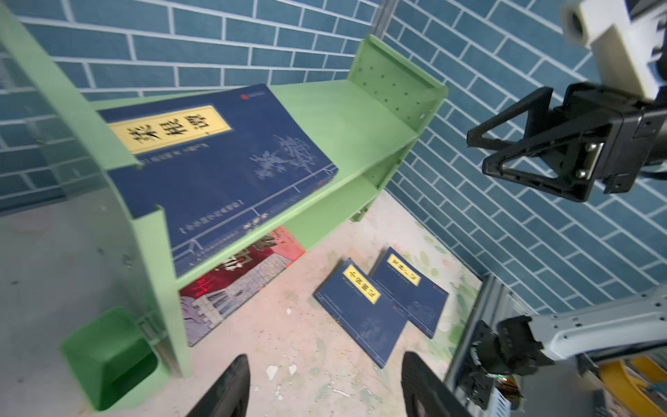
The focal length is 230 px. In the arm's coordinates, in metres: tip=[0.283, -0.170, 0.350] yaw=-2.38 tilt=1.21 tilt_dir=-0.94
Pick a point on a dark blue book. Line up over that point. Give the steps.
Dark blue book: at (362, 309)
Spot straight below the gripper: below the picture
Offset right in the picture: about 0.212 m
Offset up in the picture: about 0.188 m
Picture right, in the arm's axes = (cos(yaw), sin(yaw)) = (cos(-2.38), sin(-2.38)) = (-0.724, -0.690)
Picture up, in the arm's axes = (-sin(yaw), cos(yaw)) = (0.690, -0.724)
Move = offset right * picture right + offset up * picture up = 0.212 * (-0.724, -0.690) + 0.188 * (0.690, -0.724) = (-0.024, -0.282) m
New position = tip + move = (0.283, -0.170) + (-0.024, -0.282) = (0.259, -0.452) m
Distance to move = sqrt((-0.024)^2 + (-0.282)^2) = 0.283 m
Lined up before the move (within 0.02 m)? 0.283 >= 0.02, so no
